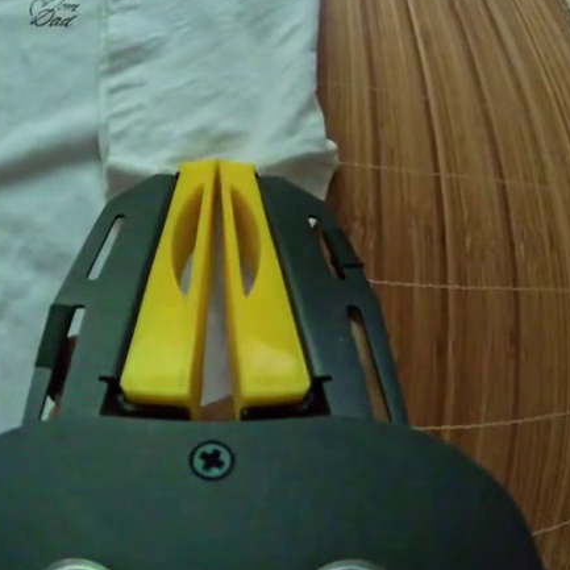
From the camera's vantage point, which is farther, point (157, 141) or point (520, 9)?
point (520, 9)

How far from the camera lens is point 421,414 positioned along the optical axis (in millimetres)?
168

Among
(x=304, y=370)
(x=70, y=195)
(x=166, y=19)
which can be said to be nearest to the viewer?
(x=304, y=370)

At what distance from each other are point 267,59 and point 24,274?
17.7cm

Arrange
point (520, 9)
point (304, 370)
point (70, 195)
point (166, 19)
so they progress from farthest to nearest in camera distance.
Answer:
point (520, 9)
point (166, 19)
point (70, 195)
point (304, 370)

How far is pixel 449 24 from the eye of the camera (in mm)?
215

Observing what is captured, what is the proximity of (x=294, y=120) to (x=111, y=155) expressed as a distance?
9.4cm

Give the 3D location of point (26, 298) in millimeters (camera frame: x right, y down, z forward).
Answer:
(-123, 13, 152)

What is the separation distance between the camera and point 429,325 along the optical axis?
176 millimetres

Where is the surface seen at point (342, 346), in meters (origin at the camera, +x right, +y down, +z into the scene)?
(0.012, 0.013, 0.075)

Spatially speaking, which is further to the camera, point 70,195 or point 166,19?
point 166,19

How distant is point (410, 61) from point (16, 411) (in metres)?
0.301

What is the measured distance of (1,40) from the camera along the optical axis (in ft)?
0.562

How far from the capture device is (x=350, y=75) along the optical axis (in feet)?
0.649

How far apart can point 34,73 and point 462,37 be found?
30.6cm

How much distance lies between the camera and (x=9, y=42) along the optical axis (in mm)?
172

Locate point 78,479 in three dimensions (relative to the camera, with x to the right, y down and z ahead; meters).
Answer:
(-0.028, 0.031, 0.047)

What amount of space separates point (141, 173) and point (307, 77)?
10.2cm

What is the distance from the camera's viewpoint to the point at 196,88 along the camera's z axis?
0.175 meters

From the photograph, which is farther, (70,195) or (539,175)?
(539,175)

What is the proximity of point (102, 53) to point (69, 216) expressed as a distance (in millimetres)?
113

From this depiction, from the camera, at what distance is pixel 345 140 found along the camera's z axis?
0.189 metres

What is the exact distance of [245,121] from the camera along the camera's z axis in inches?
6.70
